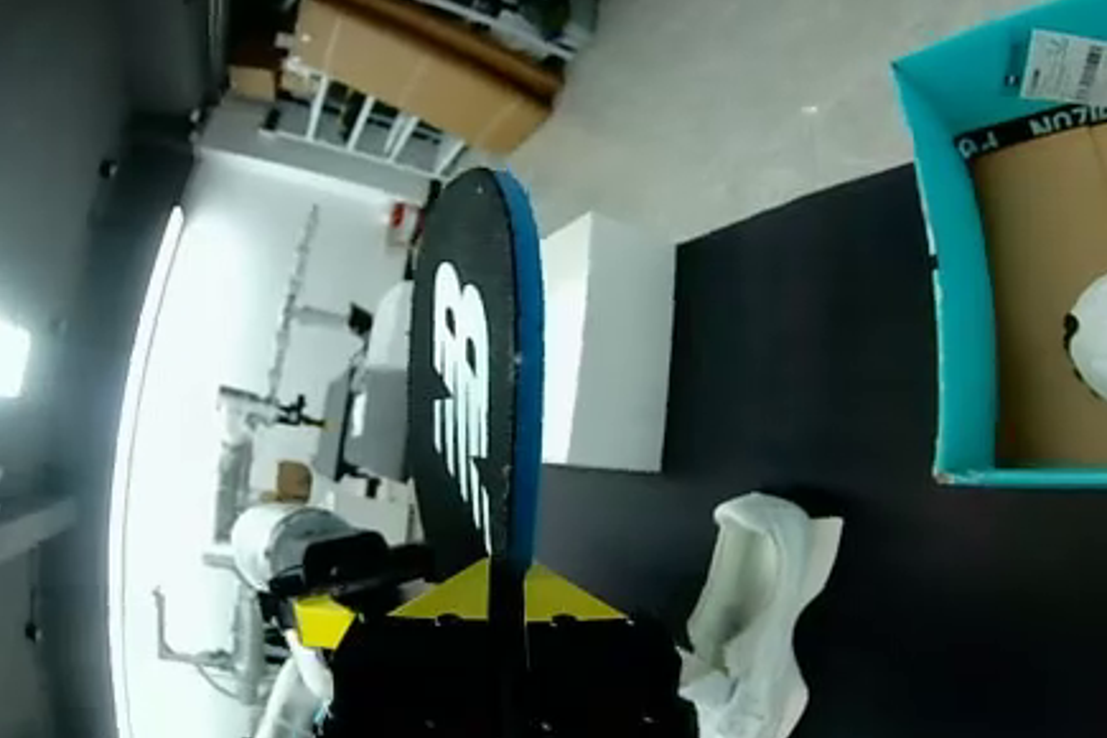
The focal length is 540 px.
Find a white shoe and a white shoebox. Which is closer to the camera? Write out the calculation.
White shoe: pixel (746, 693), depth ≈ 36.1 cm
White shoebox: pixel (612, 273), depth ≈ 63.5 cm
Depths: 36.1 < 63.5
Answer: white shoe
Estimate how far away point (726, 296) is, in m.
0.598
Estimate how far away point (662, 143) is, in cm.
208.9
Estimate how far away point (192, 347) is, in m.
4.272
